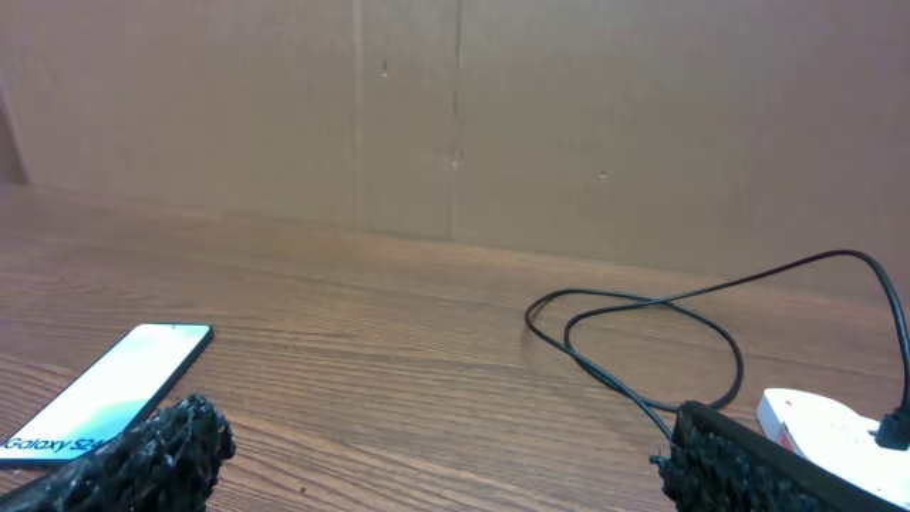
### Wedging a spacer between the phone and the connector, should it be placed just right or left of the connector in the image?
left

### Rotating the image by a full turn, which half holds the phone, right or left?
left

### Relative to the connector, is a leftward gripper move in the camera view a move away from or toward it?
away from

